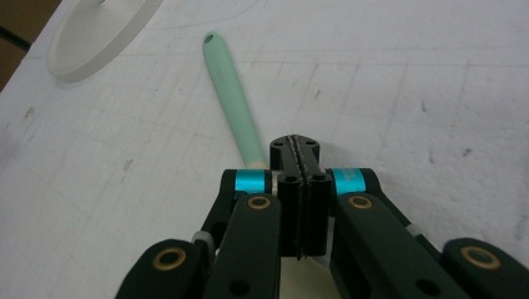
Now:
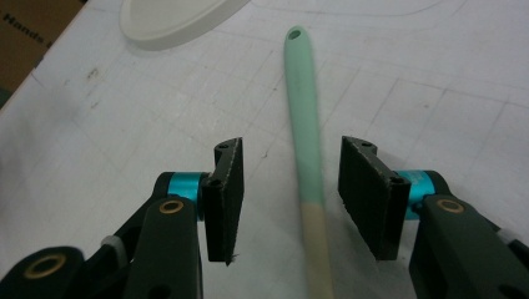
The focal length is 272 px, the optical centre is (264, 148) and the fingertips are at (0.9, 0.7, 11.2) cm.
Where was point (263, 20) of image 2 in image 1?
[152, 40]
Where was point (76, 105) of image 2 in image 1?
[16, 142]
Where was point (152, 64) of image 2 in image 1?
[75, 92]
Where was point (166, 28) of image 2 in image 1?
[82, 60]
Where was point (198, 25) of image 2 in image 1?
[106, 53]
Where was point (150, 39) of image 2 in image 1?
[71, 71]
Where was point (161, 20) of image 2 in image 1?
[79, 54]
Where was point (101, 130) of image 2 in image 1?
[36, 156]
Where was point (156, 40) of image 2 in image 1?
[77, 71]
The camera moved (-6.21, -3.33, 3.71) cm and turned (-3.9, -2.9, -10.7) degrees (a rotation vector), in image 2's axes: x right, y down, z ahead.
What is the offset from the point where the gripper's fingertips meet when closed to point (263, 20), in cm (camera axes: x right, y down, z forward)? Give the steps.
Same point in image 1: (152, 40)
Lens distortion: small
With the camera's turn undone = (152, 40) rotated by (3.9, 2.9, 10.7) degrees = (188, 2)
Parallax in x = 188 - 263 = -75 px
Pixels from centre = 188 - 264 = -76 px
Depth = (focal length * move right - pixels from centre * move ahead) / parallax = (272 * (-6.21) - (-76) * 3.71) / (-75) = (-1689.12 - (-281.96)) / (-75) = -1407.16 / (-75) = 18.8 cm
Right of the camera = (x - centre x) * depth / focal length = (263 - 264) * 18.8 / 272 = -0.1 cm
Down from the camera = (y - centre y) * depth / focal length = (20 - 148) * 18.8 / 272 = -8.8 cm
From the fingertips = (right, down, depth) - fingertips = (-0.1, -8.8, 18.8) - (0.9, 0.7, 11.2) = (-1.0, -9.5, 7.6) cm
If I closed now, would that point be between the fingertips? no
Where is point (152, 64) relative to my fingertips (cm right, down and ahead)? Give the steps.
Same point in image 1: (75, 92)
Lens distortion: small
With the camera's turn undone = (75, 92) rotated by (3.9, 2.9, 10.7) degrees = (106, 42)
Parallax in x = 106 - 152 = -46 px
Pixels from centre = 106 - 264 = -158 px
Depth = (focal length * move right - pixels from centre * move ahead) / parallax = (272 * (-6.21) - (-158) * 3.71) / (-46) = (-1689.12 - (-586.18)) / (-46) = -1102.94 / (-46) = 24.0 cm
Right of the camera = (x - centre x) * depth / focal length = (152 - 264) * 24.0 / 272 = -9.9 cm
Down from the camera = (y - centre y) * depth / focal length = (64 - 148) * 24.0 / 272 = -7.4 cm
From the fingertips = (right, down, depth) - fingertips = (-9.9, -7.4, 24.0) - (0.9, 0.7, 11.2) = (-10.8, -8.1, 12.8) cm
If I closed now, would that point be between the fingertips? no
